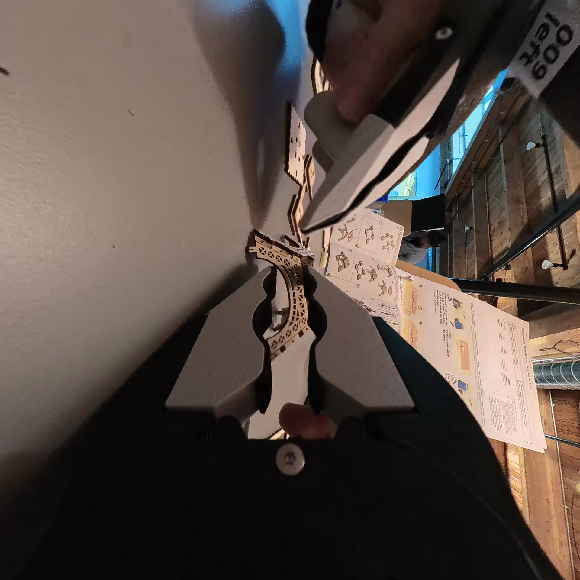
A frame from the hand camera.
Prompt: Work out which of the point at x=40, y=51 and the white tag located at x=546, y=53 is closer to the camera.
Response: Pretty sure it's the point at x=40, y=51.

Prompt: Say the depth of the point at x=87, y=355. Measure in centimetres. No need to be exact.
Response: I'd say 6cm.

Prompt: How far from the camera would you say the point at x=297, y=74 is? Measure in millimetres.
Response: Around 187mm.

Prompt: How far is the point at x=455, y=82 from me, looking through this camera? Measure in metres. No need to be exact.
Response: 0.13m or so.

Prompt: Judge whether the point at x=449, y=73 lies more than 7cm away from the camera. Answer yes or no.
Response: yes

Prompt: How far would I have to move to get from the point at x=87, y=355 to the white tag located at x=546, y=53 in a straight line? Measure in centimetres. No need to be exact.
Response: I'd say 24cm.

